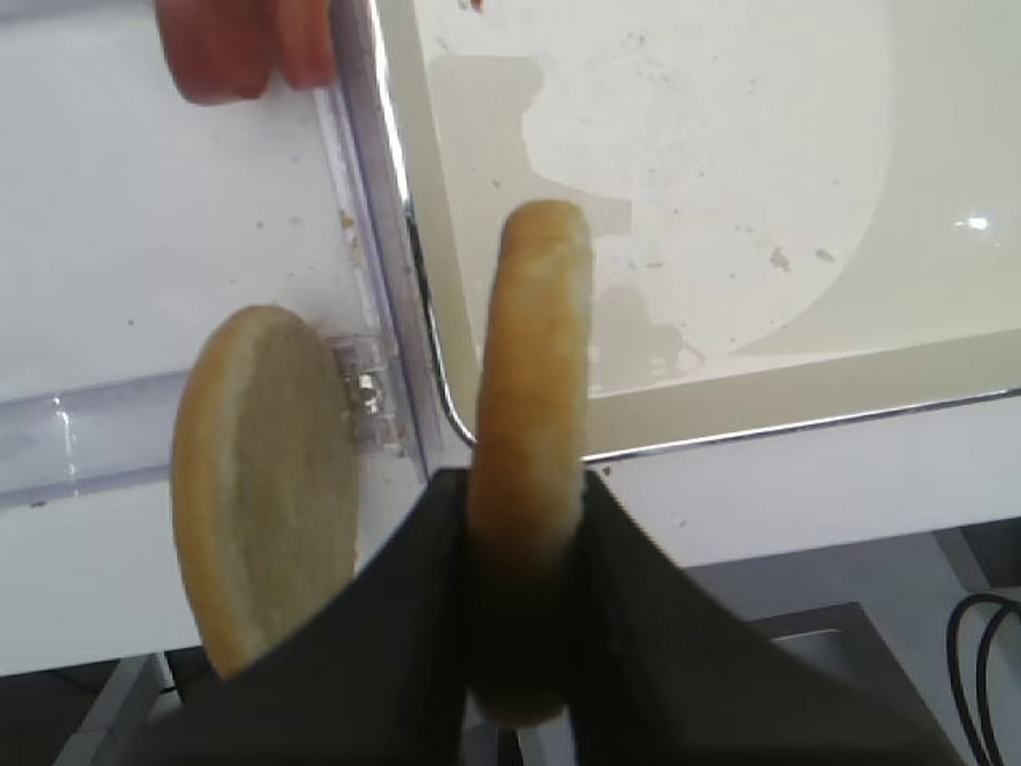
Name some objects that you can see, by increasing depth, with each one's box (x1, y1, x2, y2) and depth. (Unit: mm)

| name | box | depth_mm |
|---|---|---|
| bread slice | [467, 201, 593, 726] | 95 |
| red tomato slice | [268, 0, 337, 89] | 164 |
| red tomato slice | [155, 0, 276, 105] | 171 |
| bread slice | [171, 306, 359, 677] | 177 |
| clear plastic tray | [0, 3, 437, 507] | 231 |
| beige tray | [378, 0, 1021, 456] | 237 |

